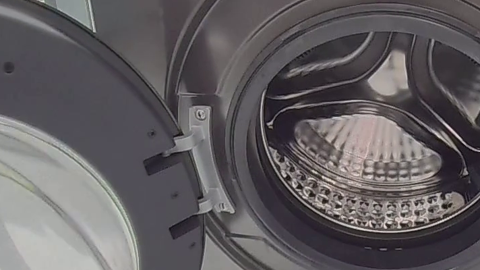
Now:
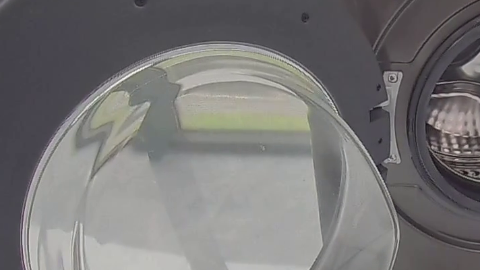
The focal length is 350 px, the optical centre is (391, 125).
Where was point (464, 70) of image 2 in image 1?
[367, 87]
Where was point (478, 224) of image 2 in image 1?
out of view
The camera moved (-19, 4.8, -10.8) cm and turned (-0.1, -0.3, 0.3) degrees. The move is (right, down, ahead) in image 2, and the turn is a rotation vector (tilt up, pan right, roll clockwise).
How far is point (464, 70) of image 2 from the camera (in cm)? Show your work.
Match in image 1: (367, 87)
Lens distortion: small
Without the rotation = (367, 87) rotated by (0.1, 0.3, -0.3) degrees = (369, 87)
Disparity in x = 369 - 464 = -95 px
Pixels from centre = 369 - 391 = -22 px
Depth = (focal length * move right - pixels from centre * move ahead) / disparity = (350 * (-19) - (-22) * (-10.8)) / (-95) = (-6650 - 237.6) / (-95) = -6887.6 / (-95) = 72.5 cm
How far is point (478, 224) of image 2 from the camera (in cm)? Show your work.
Match in image 1: out of view, so can't triangulate
Estimated depth: about 53.1 cm
